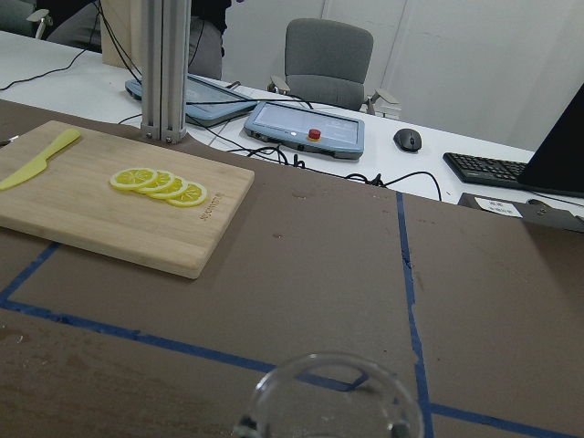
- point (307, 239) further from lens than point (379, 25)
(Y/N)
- N
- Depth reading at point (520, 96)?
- 241 cm
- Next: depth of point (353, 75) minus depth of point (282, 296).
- 163 cm
